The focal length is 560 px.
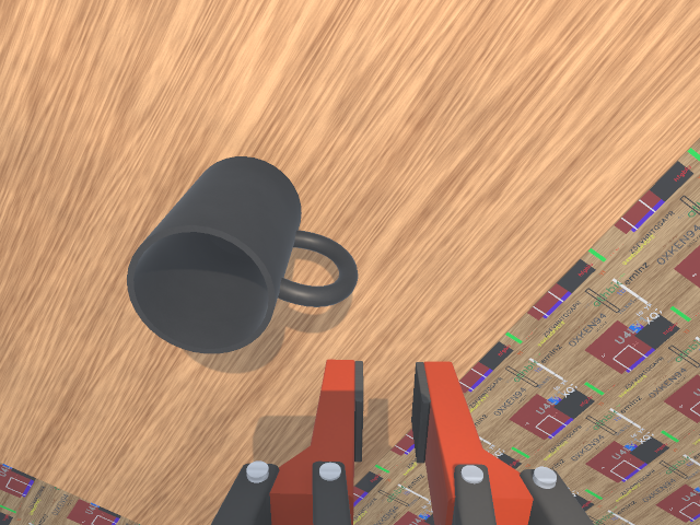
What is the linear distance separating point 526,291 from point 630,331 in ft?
3.540

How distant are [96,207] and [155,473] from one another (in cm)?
22.4

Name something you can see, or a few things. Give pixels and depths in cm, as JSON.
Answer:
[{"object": "mug", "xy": [218, 276], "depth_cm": 31.4}]

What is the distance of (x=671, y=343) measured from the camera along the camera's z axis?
128.6cm

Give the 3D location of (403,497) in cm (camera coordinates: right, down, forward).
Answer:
(14.9, 65.7, 155.5)

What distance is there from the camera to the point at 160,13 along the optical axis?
283 mm

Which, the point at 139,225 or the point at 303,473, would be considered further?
the point at 139,225

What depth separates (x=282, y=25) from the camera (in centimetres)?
28.3

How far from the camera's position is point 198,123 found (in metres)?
0.308

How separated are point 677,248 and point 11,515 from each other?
6.359 feet

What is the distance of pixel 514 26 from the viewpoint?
27.9 cm

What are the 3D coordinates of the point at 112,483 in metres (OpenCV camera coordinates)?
(-0.190, 0.177, 0.444)

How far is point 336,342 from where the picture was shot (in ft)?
1.221

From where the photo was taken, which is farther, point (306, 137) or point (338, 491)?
point (306, 137)

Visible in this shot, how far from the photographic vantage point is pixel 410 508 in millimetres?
1574

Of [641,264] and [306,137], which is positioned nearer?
[306,137]

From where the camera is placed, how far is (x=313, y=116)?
11.95 inches

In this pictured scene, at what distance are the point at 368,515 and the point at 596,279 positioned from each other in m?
0.927
